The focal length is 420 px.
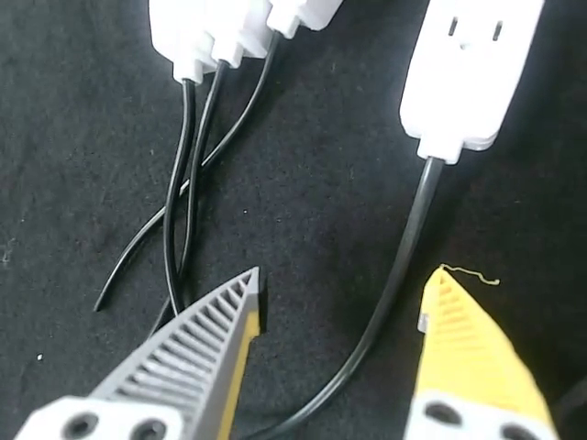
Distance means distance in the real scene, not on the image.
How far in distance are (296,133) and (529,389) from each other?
109 millimetres

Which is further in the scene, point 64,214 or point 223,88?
point 64,214

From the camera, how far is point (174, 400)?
8.0 cm

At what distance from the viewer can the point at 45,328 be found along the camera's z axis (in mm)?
189

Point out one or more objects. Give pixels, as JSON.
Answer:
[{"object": "black cord", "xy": [403, 248]}]

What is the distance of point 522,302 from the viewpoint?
0.412 feet

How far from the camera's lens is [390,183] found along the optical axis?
0.472 ft

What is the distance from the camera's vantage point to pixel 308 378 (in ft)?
0.474

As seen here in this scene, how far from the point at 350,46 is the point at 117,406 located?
138 mm

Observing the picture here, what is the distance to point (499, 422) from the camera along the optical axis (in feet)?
0.233

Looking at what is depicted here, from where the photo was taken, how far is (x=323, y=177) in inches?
5.99

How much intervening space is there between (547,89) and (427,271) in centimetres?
6.8

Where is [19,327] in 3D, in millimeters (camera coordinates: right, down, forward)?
(-122, 52, 194)

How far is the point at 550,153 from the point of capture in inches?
5.04

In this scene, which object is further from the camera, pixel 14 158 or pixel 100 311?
pixel 14 158

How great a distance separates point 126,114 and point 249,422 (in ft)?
0.456

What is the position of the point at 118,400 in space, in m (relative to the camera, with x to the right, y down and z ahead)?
(-0.031, 0.035, 0.079)

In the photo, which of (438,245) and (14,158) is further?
(14,158)
